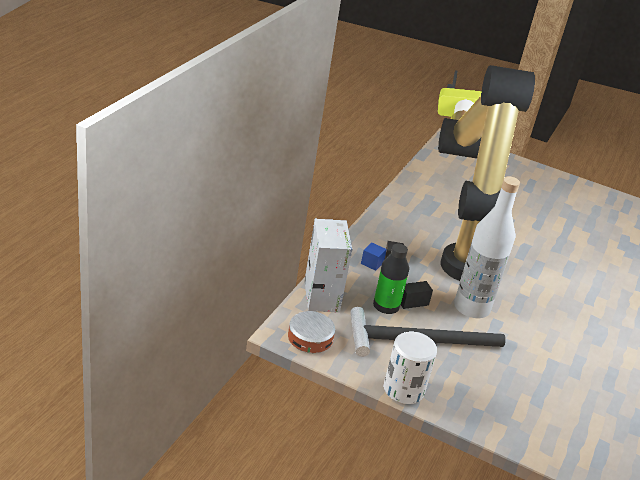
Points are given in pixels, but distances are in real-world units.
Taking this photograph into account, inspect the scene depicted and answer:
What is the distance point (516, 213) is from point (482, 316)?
0.431 m

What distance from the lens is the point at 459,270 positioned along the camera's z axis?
180.8cm

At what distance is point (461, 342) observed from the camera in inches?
64.88

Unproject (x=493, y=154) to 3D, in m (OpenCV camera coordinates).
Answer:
(0.342, -0.169, 1.711)

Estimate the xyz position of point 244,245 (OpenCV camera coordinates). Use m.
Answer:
(-0.206, 0.015, 2.369)

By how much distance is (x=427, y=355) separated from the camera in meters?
1.458

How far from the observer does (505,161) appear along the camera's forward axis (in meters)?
1.723

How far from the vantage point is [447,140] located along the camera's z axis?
1913 millimetres

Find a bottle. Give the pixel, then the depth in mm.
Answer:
(392, 281), 1658 mm

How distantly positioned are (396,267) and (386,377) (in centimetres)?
23.0

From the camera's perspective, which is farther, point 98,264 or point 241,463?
point 241,463

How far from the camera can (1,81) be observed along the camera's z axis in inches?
157.15

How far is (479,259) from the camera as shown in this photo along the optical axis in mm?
1658

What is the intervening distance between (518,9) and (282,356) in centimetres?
379.4

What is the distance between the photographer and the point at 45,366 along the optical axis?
260.1 cm

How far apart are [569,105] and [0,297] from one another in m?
3.090

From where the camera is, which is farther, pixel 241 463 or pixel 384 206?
pixel 241 463

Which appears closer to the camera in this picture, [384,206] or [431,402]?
[431,402]
